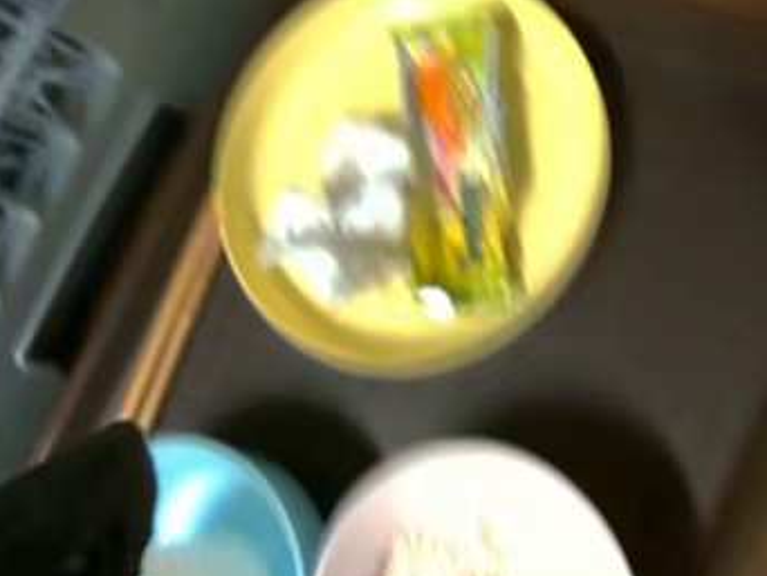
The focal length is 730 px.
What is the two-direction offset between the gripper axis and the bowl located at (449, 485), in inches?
left by 0.4 inches, down by 5.8 inches
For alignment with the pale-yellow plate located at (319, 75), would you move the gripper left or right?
left
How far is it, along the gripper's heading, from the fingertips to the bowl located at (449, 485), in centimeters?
~14.9 centimeters
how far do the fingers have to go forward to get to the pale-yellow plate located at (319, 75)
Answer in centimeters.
~28.6 centimeters
